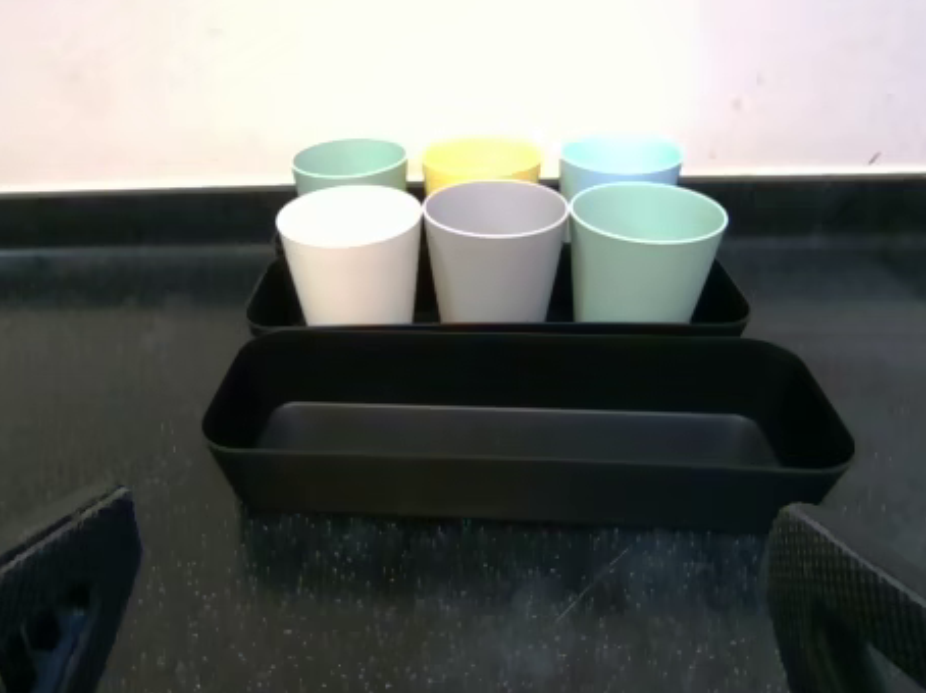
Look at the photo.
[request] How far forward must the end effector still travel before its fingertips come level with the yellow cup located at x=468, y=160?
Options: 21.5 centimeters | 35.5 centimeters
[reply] 35.5 centimeters
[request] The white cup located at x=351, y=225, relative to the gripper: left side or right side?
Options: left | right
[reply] left
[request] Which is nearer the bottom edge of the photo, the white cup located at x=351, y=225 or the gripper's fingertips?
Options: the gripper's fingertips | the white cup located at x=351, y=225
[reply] the gripper's fingertips
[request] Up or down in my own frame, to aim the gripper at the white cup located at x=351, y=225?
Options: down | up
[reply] down
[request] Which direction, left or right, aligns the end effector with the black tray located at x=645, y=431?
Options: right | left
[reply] right
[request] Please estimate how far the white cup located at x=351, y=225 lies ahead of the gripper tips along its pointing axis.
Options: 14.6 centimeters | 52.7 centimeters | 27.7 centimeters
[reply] 27.7 centimeters
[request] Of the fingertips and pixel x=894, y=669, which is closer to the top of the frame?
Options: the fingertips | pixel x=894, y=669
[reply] the fingertips
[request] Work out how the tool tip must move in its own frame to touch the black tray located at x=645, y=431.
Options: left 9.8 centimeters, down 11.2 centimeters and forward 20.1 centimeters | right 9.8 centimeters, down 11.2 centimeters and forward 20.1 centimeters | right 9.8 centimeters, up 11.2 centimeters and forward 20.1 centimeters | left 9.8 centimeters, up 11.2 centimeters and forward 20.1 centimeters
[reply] right 9.8 centimeters, down 11.2 centimeters and forward 20.1 centimeters
